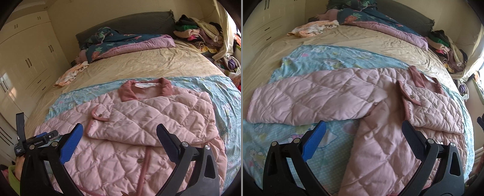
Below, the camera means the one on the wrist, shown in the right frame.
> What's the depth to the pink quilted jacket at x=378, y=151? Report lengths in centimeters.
16.1 centimeters
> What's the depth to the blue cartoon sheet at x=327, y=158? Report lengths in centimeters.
15.2 centimeters
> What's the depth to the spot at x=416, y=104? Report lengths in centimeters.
23.8 centimeters
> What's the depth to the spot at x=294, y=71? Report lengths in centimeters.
28.1 centimeters
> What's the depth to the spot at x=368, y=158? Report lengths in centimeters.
14.7 centimeters
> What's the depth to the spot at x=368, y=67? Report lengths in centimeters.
36.3 centimeters
